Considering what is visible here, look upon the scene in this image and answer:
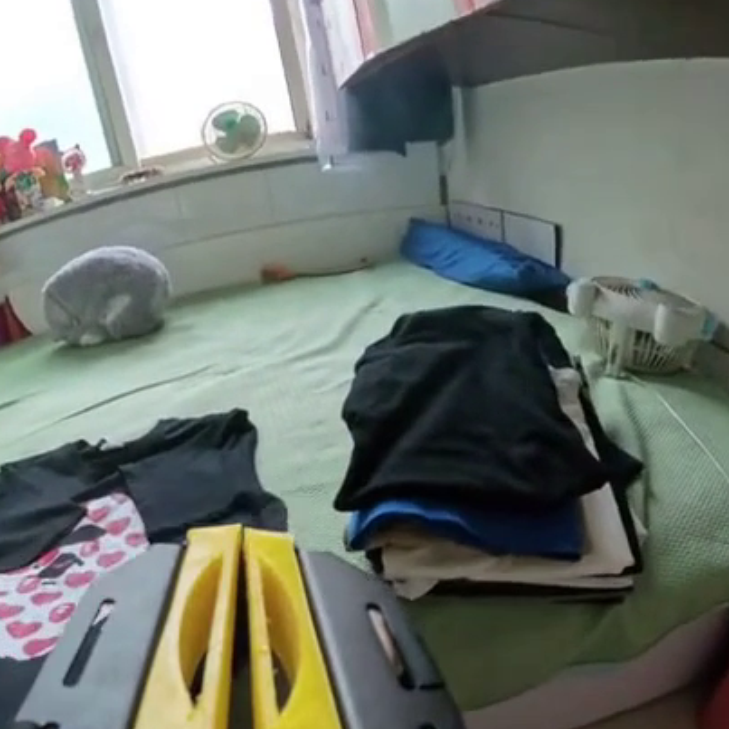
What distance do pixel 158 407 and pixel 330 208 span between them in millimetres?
1287

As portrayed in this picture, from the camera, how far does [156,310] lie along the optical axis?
1531mm

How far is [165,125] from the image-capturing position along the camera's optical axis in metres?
1.92

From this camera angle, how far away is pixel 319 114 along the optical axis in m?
1.64

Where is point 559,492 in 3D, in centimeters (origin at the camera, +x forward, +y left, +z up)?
(44.7, -18.1, -10.5)

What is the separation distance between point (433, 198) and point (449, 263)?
54.6 centimetres

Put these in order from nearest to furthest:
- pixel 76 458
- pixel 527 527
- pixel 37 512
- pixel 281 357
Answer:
1. pixel 527 527
2. pixel 37 512
3. pixel 76 458
4. pixel 281 357

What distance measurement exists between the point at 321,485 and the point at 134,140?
6.076 feet

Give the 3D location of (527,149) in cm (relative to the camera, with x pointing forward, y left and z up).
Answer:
(151.9, -49.8, 66.5)

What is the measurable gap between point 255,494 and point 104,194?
1603 mm

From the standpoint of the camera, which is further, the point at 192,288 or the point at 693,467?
the point at 192,288

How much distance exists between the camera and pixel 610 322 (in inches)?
36.35

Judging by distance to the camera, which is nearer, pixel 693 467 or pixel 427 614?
pixel 427 614

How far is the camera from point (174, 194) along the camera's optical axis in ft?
5.98

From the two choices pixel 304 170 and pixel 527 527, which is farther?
pixel 304 170

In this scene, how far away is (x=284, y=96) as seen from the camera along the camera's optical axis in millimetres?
2019

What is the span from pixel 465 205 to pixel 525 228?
0.41 meters

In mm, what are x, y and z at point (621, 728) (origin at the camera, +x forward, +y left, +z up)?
(745, -534, -615)

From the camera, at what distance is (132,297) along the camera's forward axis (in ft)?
4.80

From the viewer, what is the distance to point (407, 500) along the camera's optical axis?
16.74 inches

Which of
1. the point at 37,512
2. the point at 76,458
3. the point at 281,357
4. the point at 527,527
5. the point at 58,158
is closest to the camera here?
the point at 527,527

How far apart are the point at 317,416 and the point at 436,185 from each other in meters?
1.55

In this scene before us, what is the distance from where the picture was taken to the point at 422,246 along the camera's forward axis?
1873 mm
